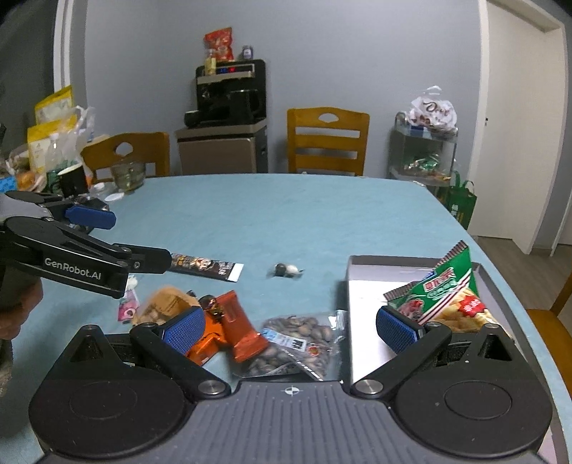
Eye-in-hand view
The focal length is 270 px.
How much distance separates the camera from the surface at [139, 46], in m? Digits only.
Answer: 1.186
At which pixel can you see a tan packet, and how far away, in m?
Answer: [164, 307], 0.247 m
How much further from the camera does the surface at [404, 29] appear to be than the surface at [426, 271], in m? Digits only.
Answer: 0.701
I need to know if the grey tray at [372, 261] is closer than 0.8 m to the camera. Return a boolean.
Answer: True
